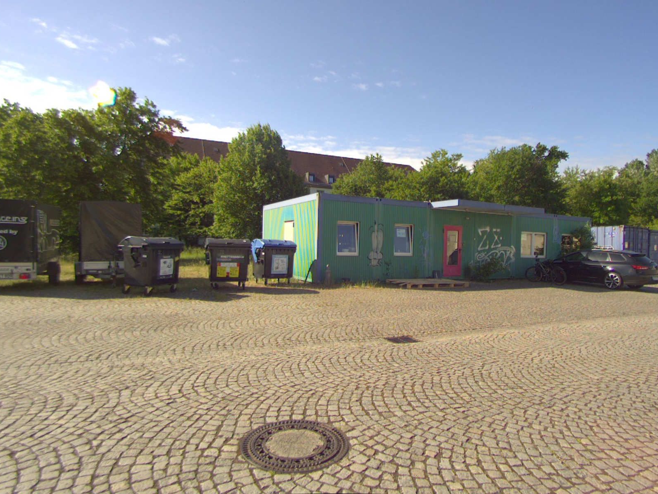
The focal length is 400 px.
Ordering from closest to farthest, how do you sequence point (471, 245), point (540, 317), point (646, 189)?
1. point (540, 317)
2. point (471, 245)
3. point (646, 189)

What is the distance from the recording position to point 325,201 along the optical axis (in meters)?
13.8

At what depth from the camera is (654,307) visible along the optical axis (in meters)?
10.2

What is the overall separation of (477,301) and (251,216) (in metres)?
30.9

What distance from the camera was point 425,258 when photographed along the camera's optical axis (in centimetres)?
1594

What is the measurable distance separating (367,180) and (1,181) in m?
43.5

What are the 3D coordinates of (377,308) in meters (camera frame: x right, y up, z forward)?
(1.06, -1.29, 8.86)

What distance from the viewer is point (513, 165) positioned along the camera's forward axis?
45638 mm

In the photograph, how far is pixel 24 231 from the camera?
10.8 m

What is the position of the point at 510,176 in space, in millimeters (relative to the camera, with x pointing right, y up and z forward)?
(20812, 7768, 45903)

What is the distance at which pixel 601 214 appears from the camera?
5262 cm

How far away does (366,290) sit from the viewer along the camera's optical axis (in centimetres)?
1133

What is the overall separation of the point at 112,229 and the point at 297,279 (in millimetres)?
5655

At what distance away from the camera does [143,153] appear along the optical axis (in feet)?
122

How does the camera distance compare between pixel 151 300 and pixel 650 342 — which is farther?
pixel 151 300

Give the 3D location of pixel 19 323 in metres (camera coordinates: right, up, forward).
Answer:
(-4.84, -1.15, 6.47)

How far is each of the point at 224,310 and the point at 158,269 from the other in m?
3.52

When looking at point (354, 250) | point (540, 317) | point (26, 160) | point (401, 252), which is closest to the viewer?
point (540, 317)

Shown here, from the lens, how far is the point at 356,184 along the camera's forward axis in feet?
203

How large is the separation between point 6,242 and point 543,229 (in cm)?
2065

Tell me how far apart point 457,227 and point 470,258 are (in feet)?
4.69

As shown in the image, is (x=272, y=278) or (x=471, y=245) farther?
(x=471, y=245)

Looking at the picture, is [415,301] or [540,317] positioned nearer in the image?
[540,317]
